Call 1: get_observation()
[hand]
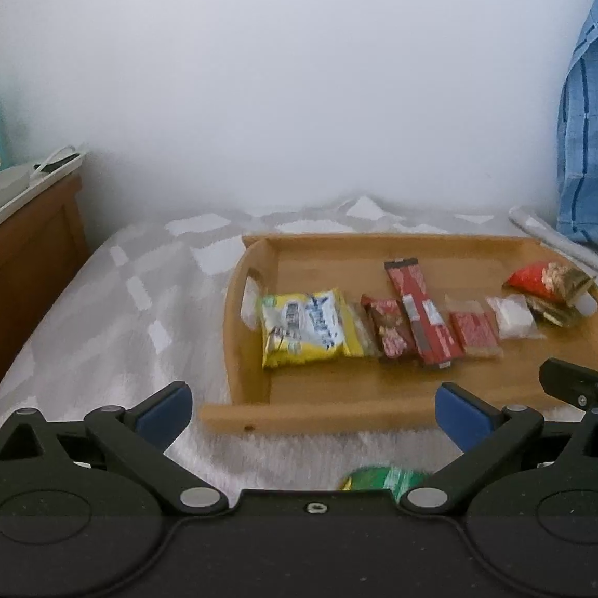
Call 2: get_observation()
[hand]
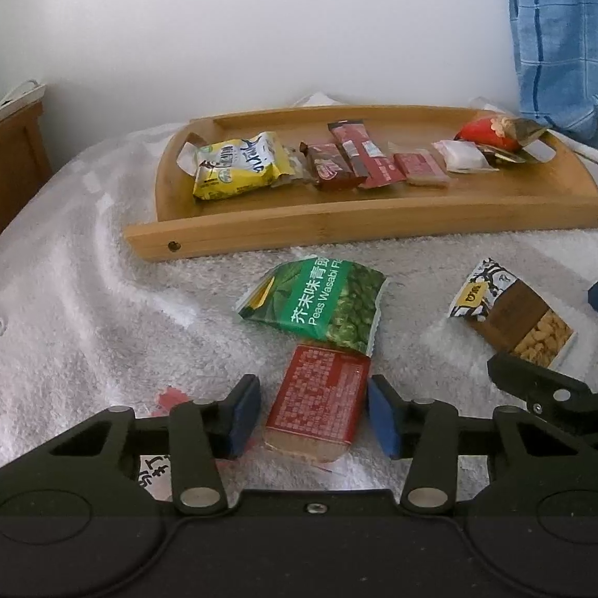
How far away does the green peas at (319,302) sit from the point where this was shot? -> 182mm
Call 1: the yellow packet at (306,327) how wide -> 79mm
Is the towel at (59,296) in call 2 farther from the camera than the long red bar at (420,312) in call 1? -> No
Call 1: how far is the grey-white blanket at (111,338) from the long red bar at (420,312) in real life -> 284mm
